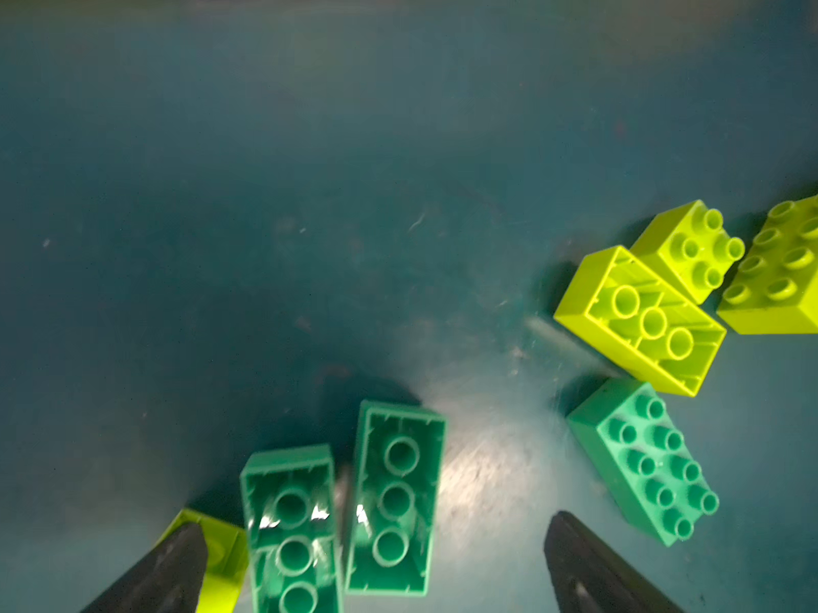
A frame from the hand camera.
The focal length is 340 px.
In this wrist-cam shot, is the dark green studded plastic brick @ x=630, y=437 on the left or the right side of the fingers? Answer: right
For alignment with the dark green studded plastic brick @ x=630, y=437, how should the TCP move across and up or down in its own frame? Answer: 4.3 inches to the right, then 0.8 inches down
